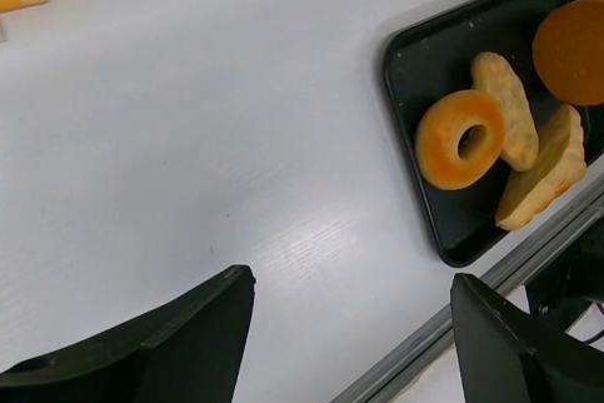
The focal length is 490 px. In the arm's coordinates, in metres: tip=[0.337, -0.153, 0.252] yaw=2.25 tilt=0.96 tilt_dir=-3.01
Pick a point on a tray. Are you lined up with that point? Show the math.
Tray: pixel (428, 56)
Spot straight below the gripper: (153, 217)
Error right in the picture ≈ 0.252 m
Error up in the picture ≈ 0.143 m
Picture right, in the arm's axes = (cos(yaw), sin(yaw)) = (cos(2.25), sin(2.25)) = (-0.628, 0.778)
Picture up, in the arm's axes = (-sin(yaw), cos(yaw)) = (-0.778, -0.628)
Move = error right × picture right + error up × picture up = 0.252 × (-0.628, 0.778) + 0.143 × (-0.778, -0.628) = (-0.270, 0.106) m
Target = tip + move = (0.337, -0.153) + (-0.270, 0.106) = (0.067, -0.047) m
Length of the move = √((-0.270)² + 0.106²) = 0.290 m
Lined up (within 0.02 m)? 0.290 ≥ 0.02, so no
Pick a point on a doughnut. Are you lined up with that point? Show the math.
Doughnut: pixel (462, 132)
Spot straight below the gripper: (153, 217)
Error right in the picture ≈ 0.258 m
Error up in the picture ≈ 0.070 m
Picture right, in the arm's axes = (cos(yaw), sin(yaw)) = (cos(2.25), sin(2.25)) = (-0.628, 0.778)
Picture up, in the arm's axes = (-sin(yaw), cos(yaw)) = (-0.778, -0.628)
Move = error right × picture right + error up × picture up = 0.258 × (-0.628, 0.778) + 0.070 × (-0.778, -0.628) = (-0.216, 0.157) m
Target = tip + move = (0.337, -0.153) + (-0.216, 0.157) = (0.121, 0.004) m
Length of the move = √((-0.216)² + 0.157²) = 0.267 m
Lined up (within 0.02 m)? 0.267 ≥ 0.02, so no
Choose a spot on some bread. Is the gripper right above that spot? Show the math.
Bread: pixel (532, 189)
Spot straight below the gripper: (153, 217)
Error right in the picture ≈ 0.360 m
Error up in the picture ≈ 0.016 m
Picture right, in the arm's axes = (cos(yaw), sin(yaw)) = (cos(2.25), sin(2.25)) = (-0.628, 0.778)
Picture up, in the arm's axes = (-sin(yaw), cos(yaw)) = (-0.778, -0.628)
Move = error right × picture right + error up × picture up = 0.360 × (-0.628, 0.778) + 0.016 × (-0.778, -0.628) = (-0.239, 0.270) m
Target = tip + move = (0.337, -0.153) + (-0.239, 0.270) = (0.098, 0.117) m
Length of the move = √((-0.239)² + 0.270²) = 0.361 m
Lined up (within 0.02 m)? 0.361 ≥ 0.02, so no
